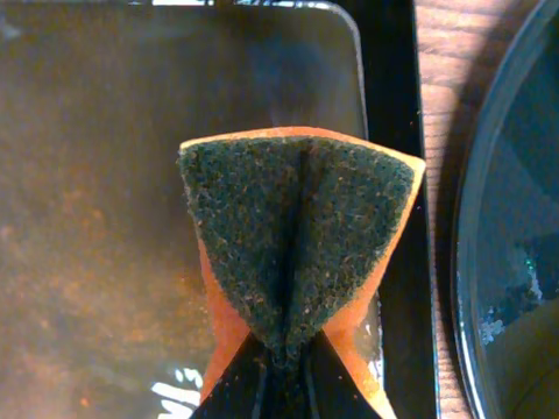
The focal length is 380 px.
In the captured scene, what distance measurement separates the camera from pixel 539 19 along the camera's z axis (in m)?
0.167

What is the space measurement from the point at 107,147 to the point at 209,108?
44 millimetres

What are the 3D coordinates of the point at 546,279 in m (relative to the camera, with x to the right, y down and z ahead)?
(0.125, 0.033, 0.174)

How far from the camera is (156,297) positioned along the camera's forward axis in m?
0.155

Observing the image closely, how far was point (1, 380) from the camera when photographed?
0.480 feet

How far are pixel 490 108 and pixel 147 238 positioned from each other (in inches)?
6.19

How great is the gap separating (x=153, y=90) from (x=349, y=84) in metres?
0.084

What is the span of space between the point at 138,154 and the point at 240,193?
0.288 feet

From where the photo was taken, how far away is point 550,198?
0.576ft

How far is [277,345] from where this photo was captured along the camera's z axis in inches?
2.97

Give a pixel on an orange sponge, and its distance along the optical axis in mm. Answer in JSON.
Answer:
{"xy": [299, 221], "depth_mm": 86}

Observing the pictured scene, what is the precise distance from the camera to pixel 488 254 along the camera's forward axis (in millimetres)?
169

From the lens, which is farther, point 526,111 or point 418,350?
point 526,111

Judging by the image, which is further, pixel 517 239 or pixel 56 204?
pixel 517 239

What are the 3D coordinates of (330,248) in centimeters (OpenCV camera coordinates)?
(1.1, 0.8, 8.1)

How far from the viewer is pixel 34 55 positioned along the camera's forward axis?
152mm

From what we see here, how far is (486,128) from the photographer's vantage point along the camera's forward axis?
0.162m

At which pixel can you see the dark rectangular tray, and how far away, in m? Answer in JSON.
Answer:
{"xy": [62, 233], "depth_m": 0.151}
